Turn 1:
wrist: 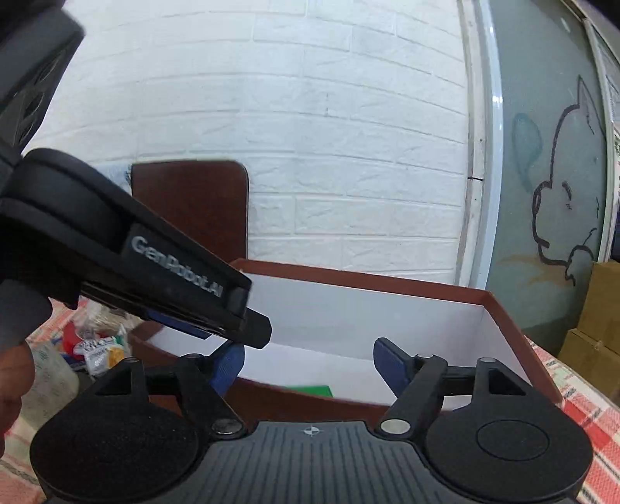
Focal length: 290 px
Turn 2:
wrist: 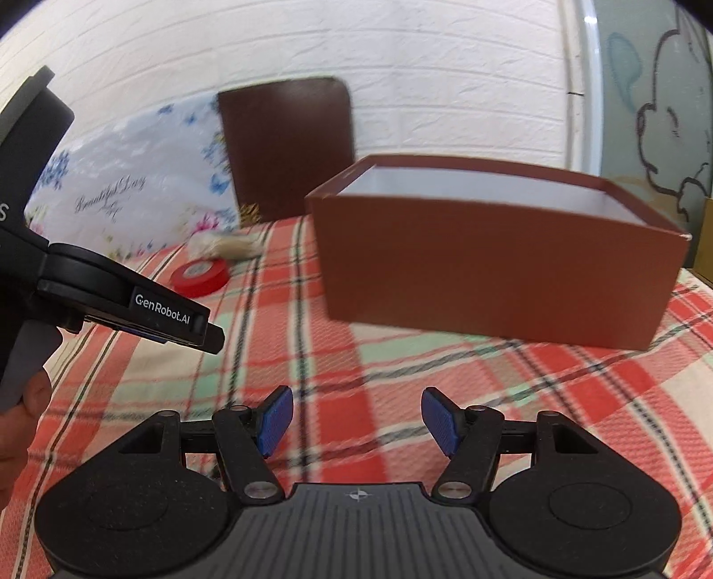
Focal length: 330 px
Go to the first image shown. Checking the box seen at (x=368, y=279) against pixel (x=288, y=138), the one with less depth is the box seen at (x=368, y=279).
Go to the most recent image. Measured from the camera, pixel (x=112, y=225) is 45 centimeters away.
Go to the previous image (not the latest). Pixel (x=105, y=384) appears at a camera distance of 6 centimeters.
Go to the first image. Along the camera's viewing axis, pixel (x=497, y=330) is 22 centimeters out.
